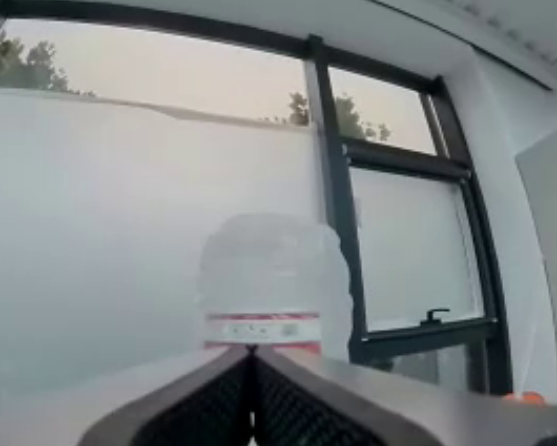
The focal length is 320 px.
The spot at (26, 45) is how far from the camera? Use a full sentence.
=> The spot at (26, 45) lies at roughly 1.03 meters from the camera.
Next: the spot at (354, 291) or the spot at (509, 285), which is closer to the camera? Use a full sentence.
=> Of the spot at (354, 291) and the spot at (509, 285), the one in front from the camera's view is the spot at (354, 291).
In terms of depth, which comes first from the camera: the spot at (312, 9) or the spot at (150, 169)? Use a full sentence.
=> The spot at (312, 9) and the spot at (150, 169) differ in depth, and the closer of them is the spot at (150, 169).
